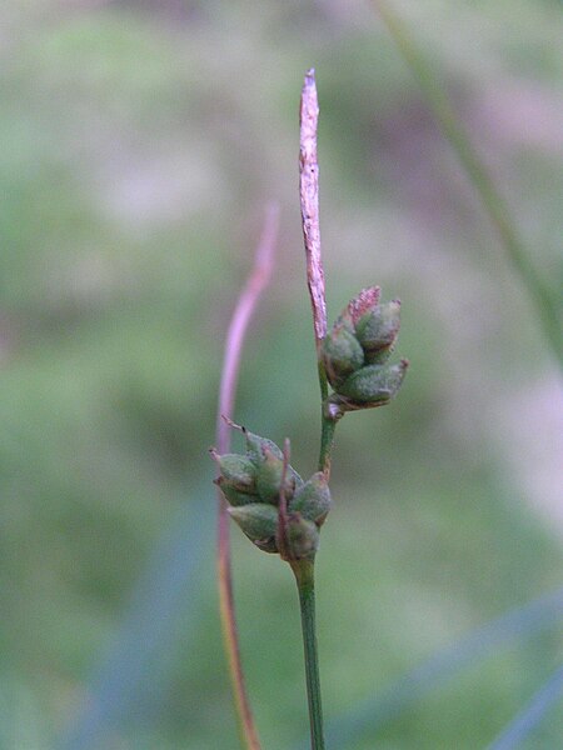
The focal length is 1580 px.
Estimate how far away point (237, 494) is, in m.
0.073
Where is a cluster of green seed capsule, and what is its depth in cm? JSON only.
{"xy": [264, 495], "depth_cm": 7.2}
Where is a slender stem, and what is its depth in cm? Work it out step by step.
Position in the image: (314, 243)
Edges: (307, 74), (325, 471)
Size in pixels = sqrt((325 - 307)^2 + (471 - 74)^2) = 397 px
True size ≈ 1.9 cm
Distance from the camera = focal length * true size / size in pixels = 1580 * 1.9 / 397 = 7.6 cm
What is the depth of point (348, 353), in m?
0.072
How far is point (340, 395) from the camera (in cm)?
7.3
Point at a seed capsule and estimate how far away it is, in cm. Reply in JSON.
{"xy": [370, 386], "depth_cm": 7.2}
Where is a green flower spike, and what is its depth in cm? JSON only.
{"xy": [363, 355], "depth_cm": 7.3}
